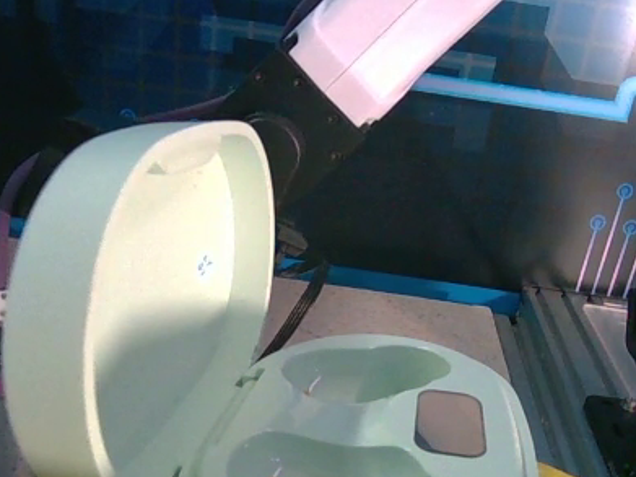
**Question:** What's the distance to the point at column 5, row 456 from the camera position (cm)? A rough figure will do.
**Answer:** approximately 40 cm

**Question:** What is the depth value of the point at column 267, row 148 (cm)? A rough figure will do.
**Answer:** approximately 29 cm

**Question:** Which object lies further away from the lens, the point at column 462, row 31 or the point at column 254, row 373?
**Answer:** the point at column 462, row 31

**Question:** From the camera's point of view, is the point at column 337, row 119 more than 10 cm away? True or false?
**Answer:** true

